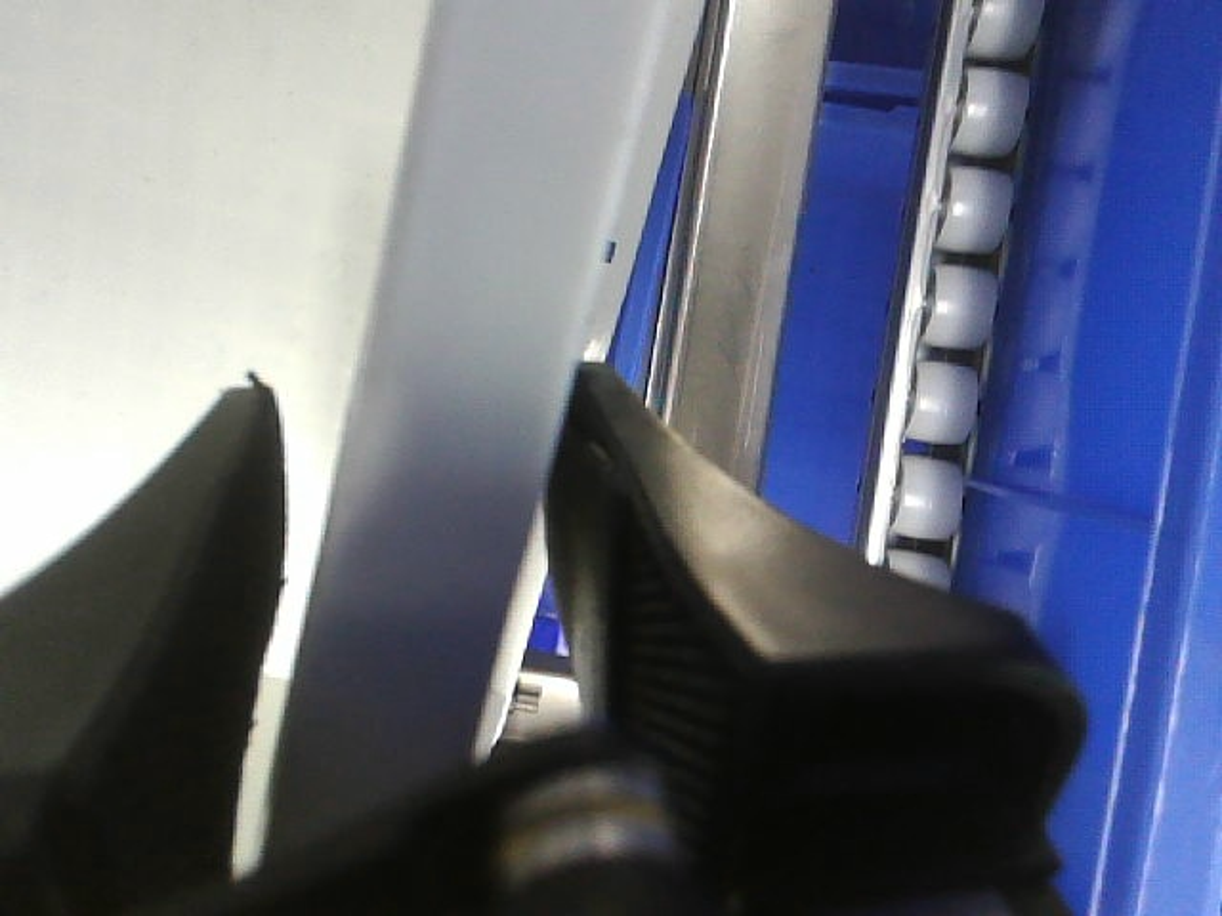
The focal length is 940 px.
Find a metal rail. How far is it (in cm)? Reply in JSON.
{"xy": [736, 250], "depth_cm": 29.1}
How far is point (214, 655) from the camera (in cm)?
8.2
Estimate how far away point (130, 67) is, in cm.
27.5
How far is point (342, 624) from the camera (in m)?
0.085
